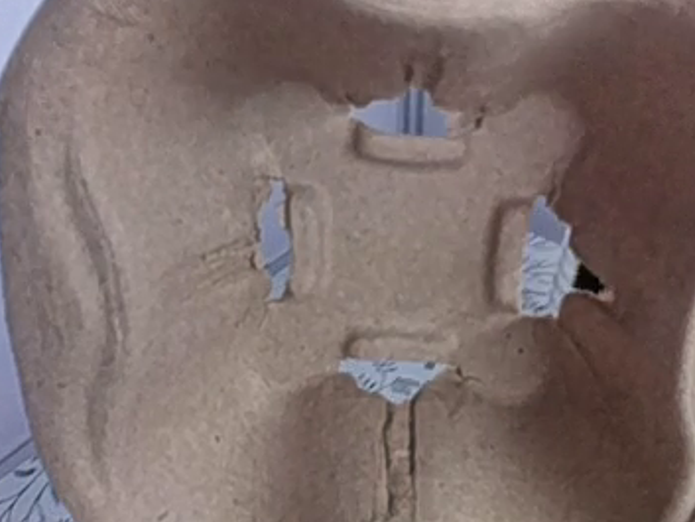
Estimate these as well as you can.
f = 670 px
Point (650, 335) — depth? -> 8.4 cm
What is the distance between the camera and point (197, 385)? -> 9.7 cm
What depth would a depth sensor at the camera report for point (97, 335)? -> 7.7 cm
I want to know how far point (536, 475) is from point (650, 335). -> 3.2 cm
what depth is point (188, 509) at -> 9.2 cm
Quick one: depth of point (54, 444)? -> 8.1 cm
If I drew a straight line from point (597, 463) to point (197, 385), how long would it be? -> 6.2 cm
